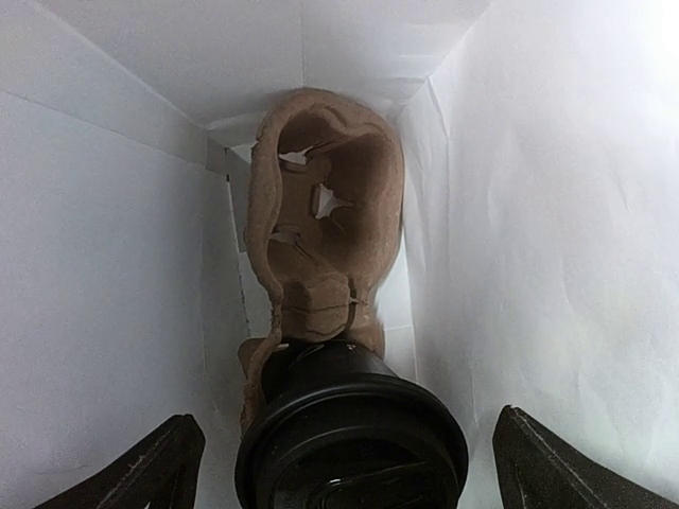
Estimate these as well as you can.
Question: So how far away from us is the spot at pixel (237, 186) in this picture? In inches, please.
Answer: I'd estimate 11 inches.

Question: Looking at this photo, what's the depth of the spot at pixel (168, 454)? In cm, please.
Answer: 8 centimetres from the camera.

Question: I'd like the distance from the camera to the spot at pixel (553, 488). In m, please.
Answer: 0.06 metres or so.

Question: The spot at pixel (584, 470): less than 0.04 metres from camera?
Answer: No

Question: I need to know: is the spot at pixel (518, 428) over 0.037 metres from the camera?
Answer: Yes

